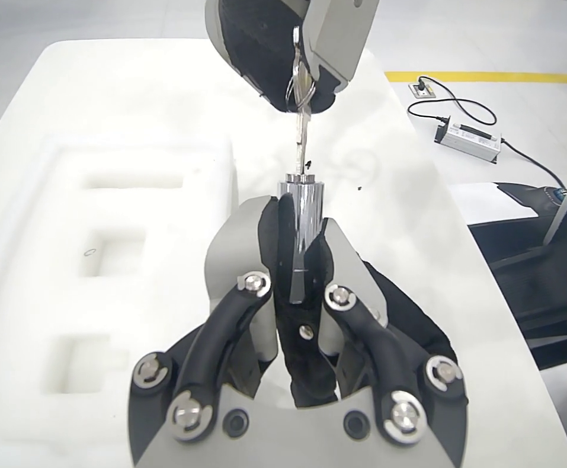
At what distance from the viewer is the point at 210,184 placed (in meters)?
0.301

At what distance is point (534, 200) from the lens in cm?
67.1

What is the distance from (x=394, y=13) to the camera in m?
1.978

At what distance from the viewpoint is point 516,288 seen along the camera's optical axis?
0.580 meters

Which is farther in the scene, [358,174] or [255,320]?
[358,174]

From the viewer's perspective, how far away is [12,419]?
0.618ft

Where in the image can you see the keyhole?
(303, 176)

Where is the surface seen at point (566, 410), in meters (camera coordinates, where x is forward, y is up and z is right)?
(0.417, -0.296, 0.470)

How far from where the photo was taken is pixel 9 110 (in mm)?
387

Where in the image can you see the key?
(303, 136)

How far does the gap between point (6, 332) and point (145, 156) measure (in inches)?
7.91

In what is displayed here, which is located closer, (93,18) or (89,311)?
(89,311)

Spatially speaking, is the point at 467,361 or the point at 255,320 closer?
the point at 255,320

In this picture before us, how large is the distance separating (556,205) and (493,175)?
2.089 feet

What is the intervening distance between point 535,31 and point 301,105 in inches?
123.96

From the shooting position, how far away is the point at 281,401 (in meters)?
0.233

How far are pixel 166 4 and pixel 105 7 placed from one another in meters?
0.424

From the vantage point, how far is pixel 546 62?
1720 mm

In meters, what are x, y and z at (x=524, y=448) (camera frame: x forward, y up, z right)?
(0.220, -0.186, 0.207)
